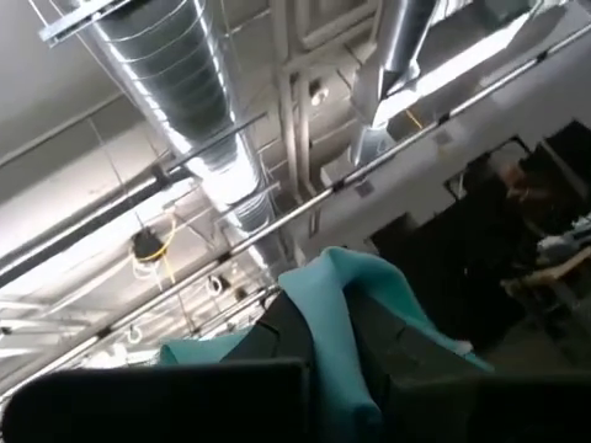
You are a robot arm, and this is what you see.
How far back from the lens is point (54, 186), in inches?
From where the picture was taken, point (54, 186) is about 111.6 in away.
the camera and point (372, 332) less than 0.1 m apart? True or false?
true
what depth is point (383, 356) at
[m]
From where the picture was taken, point (383, 356) is about 0.064 m away.
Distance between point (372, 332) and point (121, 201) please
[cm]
Going straight from point (372, 332) to point (121, 201) covers 317.2 cm.
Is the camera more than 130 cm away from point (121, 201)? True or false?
true
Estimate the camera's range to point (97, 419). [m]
The range from the camera to point (97, 419) is 0.036 m.
